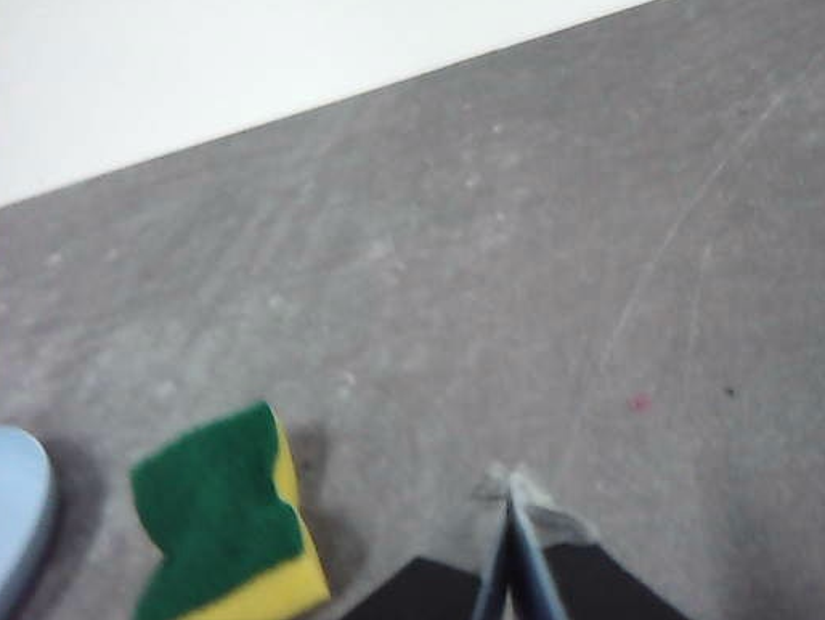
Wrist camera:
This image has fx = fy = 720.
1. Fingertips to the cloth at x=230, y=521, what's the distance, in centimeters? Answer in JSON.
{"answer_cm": 18.5}
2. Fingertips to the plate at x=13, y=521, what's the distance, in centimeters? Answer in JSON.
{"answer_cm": 34.4}
